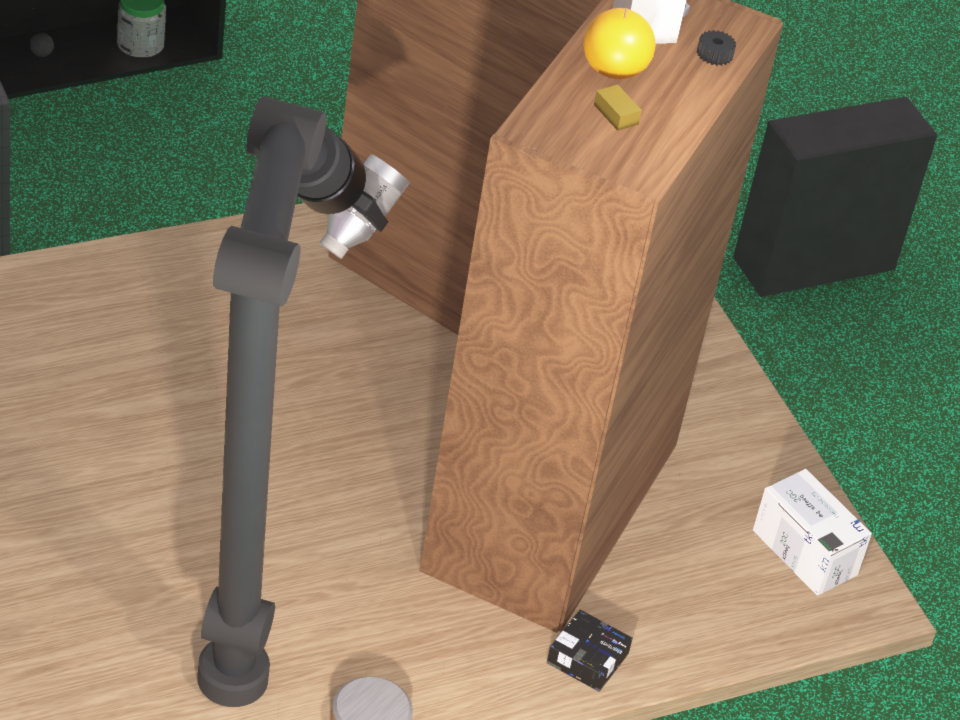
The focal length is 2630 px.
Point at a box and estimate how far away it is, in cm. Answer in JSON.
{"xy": [589, 650], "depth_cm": 287.4}
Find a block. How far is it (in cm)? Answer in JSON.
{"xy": [617, 107], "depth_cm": 255.9}
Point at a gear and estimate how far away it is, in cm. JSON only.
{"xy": [716, 47], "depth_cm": 265.1}
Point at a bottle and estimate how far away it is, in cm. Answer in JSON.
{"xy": [354, 222], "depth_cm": 279.1}
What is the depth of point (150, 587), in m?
2.90
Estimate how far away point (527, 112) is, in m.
2.56
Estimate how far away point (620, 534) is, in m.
3.04
